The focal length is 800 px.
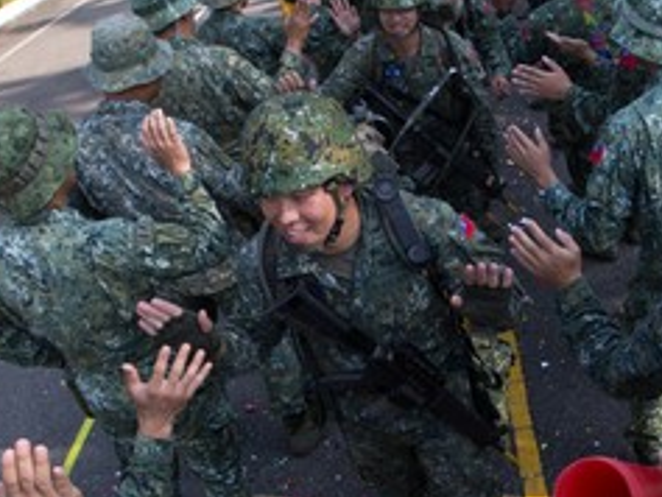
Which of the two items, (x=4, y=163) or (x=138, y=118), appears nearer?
(x=4, y=163)

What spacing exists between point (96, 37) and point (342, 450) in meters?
2.60

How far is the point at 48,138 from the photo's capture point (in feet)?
11.0

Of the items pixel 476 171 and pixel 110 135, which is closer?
pixel 110 135

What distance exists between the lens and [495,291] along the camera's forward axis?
274 centimetres

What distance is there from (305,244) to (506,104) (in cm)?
608

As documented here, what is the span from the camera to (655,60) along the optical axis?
10.3ft

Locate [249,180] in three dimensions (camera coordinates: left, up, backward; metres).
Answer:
(0.25, 0.22, -2.82)

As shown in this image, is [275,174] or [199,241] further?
[199,241]

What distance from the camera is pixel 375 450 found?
10.8ft

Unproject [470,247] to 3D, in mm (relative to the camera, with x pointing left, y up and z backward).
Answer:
(-532, 3, -2962)

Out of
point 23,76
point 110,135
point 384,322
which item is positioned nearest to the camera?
point 384,322

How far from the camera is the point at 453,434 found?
124 inches

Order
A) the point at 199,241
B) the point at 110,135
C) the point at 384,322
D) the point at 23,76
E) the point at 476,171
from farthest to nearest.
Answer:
1. the point at 23,76
2. the point at 476,171
3. the point at 110,135
4. the point at 199,241
5. the point at 384,322

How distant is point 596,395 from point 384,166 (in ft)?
6.34

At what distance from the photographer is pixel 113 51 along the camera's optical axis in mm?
4563

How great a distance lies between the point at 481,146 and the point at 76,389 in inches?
106

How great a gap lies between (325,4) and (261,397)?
3189mm

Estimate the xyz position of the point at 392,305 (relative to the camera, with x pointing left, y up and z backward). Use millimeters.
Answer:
(-241, -217, -2975)

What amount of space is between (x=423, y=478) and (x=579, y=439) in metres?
1.20

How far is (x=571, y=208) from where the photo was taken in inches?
128

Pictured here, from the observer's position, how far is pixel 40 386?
6.28 meters

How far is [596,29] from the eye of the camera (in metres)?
4.93
